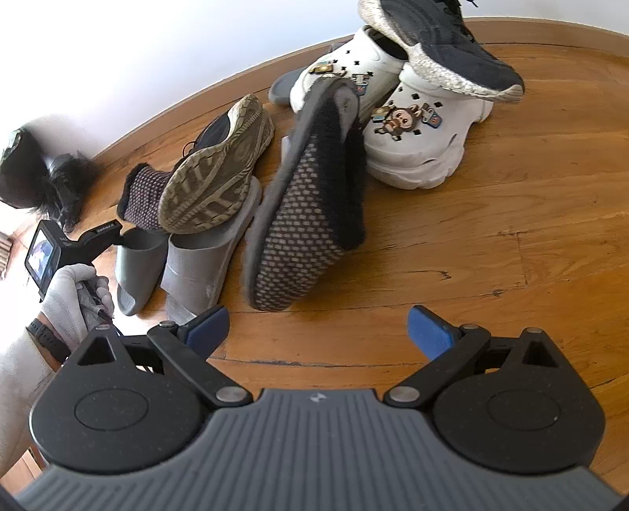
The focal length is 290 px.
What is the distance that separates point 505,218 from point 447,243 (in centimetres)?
8.4

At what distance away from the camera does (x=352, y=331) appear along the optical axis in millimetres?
329

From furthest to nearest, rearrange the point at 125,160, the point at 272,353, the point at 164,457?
the point at 125,160 > the point at 272,353 > the point at 164,457

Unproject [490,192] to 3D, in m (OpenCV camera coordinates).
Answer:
(0.221, -0.059, 0.325)

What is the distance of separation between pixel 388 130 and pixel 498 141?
17.9 cm

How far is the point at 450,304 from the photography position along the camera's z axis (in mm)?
300

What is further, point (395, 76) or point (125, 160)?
point (125, 160)

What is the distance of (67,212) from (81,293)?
2.116 feet

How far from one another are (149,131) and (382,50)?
64.6 cm

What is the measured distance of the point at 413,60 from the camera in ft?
0.818

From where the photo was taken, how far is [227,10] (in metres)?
0.397

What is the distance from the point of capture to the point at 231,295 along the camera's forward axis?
0.409m

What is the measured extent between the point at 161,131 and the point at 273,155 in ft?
1.334

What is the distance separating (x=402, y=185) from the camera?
0.336 m

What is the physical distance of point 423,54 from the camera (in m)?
0.233

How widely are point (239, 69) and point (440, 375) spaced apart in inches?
25.13

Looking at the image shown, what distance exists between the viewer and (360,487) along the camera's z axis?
32 mm

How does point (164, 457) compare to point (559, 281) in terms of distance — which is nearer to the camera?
point (164, 457)

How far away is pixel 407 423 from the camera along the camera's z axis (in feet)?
0.152

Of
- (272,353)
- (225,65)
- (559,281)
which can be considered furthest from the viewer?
(225,65)

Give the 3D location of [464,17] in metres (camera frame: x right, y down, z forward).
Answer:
(0.280, -0.421, 0.385)

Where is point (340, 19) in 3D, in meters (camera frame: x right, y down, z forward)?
(0.043, -0.396, 0.422)

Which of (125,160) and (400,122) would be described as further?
(125,160)
